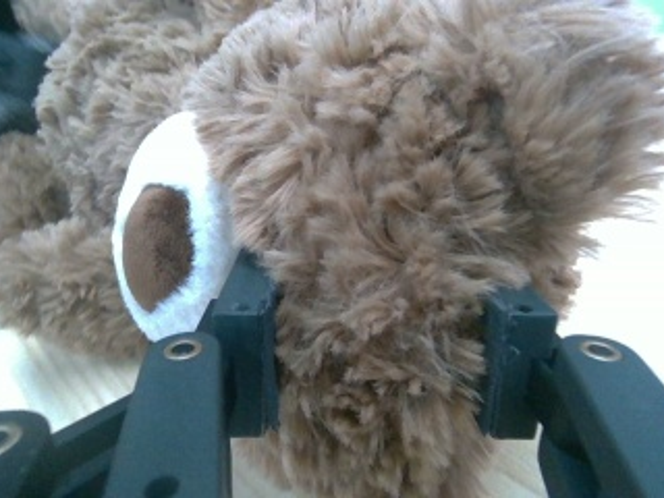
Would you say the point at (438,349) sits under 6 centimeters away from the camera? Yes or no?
no
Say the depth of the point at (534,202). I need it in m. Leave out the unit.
0.08
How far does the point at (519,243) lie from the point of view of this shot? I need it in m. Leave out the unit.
0.08
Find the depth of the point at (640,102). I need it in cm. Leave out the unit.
7
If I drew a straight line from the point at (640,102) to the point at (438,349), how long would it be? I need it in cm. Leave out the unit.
5
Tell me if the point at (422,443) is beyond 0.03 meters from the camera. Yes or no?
yes
